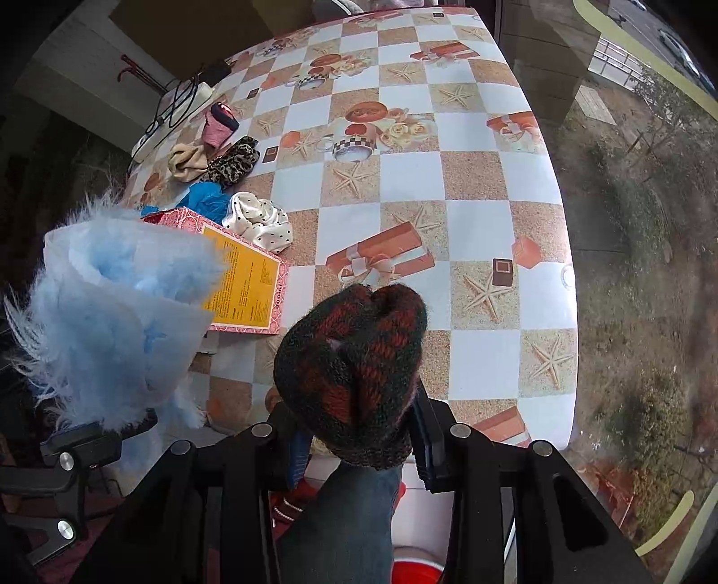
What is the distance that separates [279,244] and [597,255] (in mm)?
1105

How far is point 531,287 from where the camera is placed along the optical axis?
0.223 metres

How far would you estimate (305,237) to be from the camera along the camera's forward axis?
285 millimetres

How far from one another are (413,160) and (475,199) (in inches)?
3.13

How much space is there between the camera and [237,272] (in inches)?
8.03

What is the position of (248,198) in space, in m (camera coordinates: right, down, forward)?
(-0.107, -0.102, 0.232)

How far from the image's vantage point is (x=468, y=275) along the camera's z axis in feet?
0.790

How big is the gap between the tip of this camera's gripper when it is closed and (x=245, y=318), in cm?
14.1

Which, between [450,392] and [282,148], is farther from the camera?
[282,148]

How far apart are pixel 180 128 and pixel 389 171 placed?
0.474 meters

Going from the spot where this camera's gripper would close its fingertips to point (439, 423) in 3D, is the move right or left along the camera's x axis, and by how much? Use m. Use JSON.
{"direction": "right", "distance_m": 0.025}

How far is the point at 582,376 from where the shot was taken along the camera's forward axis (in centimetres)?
74.8

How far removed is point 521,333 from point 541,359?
0.108ft

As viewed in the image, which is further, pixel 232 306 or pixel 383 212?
pixel 383 212

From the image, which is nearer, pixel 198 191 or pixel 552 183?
pixel 552 183

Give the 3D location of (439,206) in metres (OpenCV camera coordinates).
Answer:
(0.076, -0.099, 0.255)

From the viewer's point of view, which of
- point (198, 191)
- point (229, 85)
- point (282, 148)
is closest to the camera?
point (198, 191)

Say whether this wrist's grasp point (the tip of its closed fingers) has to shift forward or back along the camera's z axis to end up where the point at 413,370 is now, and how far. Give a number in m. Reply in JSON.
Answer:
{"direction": "back", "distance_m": 0.049}

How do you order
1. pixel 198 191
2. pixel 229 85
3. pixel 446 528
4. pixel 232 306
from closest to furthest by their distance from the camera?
1. pixel 232 306
2. pixel 198 191
3. pixel 229 85
4. pixel 446 528

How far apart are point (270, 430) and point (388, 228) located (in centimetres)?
22.6

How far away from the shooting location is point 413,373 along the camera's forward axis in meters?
0.081

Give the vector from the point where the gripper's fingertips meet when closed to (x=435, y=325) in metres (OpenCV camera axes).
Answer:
(0.065, -0.020, 0.115)

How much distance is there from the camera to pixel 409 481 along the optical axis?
0.746m

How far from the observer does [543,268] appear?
0.221 metres

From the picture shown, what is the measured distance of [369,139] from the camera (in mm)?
281

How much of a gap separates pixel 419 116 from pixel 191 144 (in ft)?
1.286

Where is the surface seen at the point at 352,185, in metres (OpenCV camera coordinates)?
(-0.010, -0.130, 0.279)
